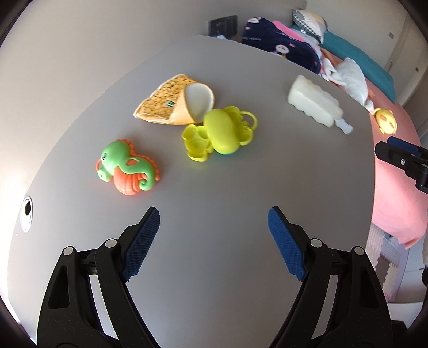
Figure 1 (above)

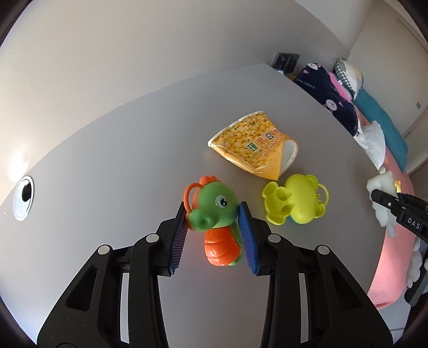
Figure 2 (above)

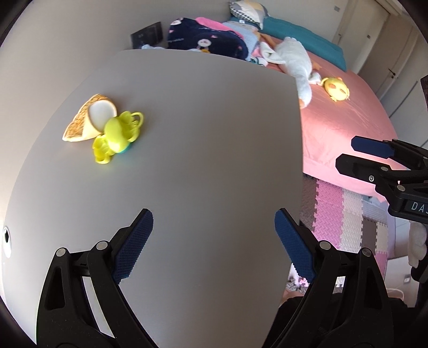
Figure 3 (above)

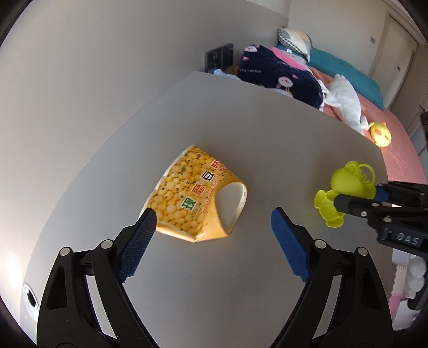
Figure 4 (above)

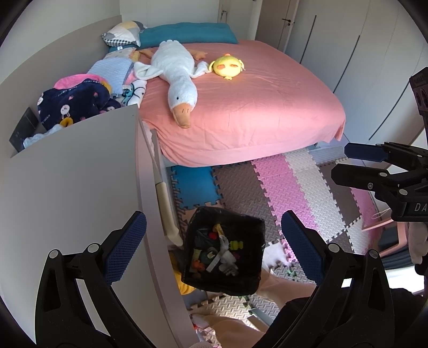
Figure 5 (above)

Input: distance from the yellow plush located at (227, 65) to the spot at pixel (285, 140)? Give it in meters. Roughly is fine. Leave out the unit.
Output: 0.61
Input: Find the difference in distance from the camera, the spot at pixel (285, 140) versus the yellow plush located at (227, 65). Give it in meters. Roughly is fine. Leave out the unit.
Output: 0.16
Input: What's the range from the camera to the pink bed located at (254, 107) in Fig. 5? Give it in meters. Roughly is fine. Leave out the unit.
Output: 0.81
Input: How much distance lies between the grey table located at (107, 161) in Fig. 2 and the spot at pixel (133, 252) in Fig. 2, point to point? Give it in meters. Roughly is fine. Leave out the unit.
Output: 0.14
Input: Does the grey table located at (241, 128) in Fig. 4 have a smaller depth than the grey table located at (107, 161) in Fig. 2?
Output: No
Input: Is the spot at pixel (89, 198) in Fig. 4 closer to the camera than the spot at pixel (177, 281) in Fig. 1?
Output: No
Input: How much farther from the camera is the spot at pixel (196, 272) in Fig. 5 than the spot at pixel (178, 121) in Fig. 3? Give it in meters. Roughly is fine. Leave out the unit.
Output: 0.52
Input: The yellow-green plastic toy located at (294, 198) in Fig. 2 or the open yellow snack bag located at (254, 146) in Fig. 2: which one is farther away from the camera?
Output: open yellow snack bag
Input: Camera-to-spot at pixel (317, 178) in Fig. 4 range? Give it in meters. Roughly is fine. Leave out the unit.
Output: 0.19
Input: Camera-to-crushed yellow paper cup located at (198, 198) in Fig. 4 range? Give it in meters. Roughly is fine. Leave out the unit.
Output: 0.16
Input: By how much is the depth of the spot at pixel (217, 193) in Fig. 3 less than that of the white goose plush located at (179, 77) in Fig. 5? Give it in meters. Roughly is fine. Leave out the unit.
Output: 0.53
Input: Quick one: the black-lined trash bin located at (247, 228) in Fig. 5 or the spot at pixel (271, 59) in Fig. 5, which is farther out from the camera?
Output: spot at pixel (271, 59) in Fig. 5
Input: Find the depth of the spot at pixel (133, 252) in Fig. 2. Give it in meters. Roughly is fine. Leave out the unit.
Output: 0.06
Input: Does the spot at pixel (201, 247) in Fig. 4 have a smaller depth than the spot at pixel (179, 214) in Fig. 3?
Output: Yes
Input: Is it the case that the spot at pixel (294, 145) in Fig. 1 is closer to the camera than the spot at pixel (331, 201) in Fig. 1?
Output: No
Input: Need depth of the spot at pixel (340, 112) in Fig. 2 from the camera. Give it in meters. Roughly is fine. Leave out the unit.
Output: 0.41
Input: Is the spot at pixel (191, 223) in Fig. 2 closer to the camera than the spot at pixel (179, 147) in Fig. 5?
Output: Yes
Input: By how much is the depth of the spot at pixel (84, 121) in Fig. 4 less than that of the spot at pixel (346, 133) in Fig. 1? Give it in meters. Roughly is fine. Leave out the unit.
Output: 0.03
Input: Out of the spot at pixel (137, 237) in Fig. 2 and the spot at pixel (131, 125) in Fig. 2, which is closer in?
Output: spot at pixel (137, 237) in Fig. 2
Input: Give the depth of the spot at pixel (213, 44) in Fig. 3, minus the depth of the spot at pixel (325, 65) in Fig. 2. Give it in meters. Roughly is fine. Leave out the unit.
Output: -0.38
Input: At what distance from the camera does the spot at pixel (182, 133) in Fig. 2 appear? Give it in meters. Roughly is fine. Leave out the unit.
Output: 0.19
